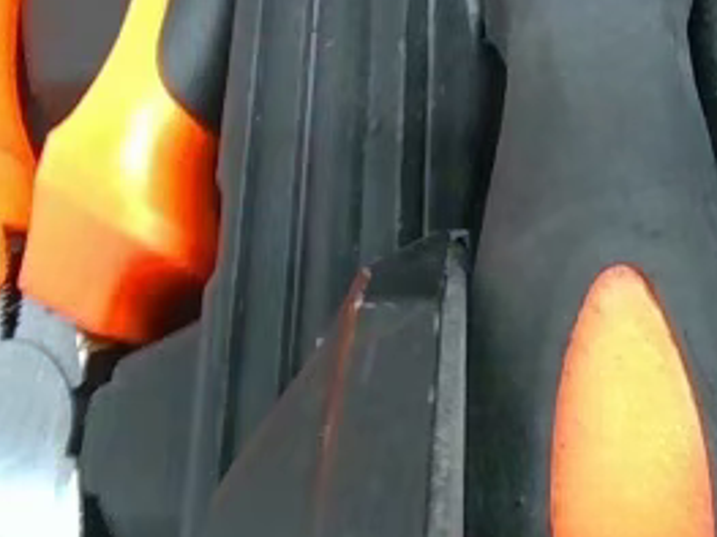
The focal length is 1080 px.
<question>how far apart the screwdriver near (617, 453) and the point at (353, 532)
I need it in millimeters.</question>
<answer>19 millimeters</answer>
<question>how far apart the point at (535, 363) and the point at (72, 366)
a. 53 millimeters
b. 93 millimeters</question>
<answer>a</answer>
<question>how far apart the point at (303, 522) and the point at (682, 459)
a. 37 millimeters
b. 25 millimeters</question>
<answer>b</answer>
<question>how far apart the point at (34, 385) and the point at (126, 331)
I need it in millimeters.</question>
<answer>10 millimeters</answer>
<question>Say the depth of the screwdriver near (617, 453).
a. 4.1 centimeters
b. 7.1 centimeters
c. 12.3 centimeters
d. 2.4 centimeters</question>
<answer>b</answer>
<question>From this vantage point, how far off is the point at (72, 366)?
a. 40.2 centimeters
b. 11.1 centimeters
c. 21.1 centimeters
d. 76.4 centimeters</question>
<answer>b</answer>
